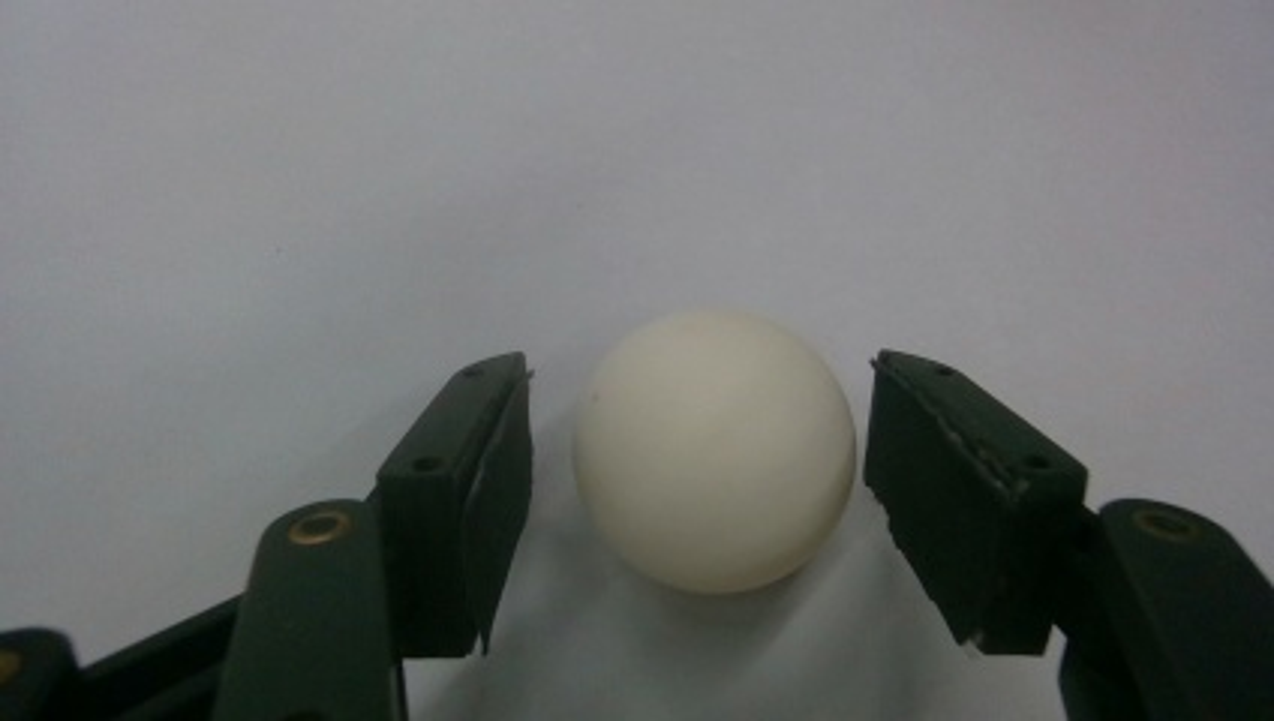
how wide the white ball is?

3 centimeters

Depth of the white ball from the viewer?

8 centimeters

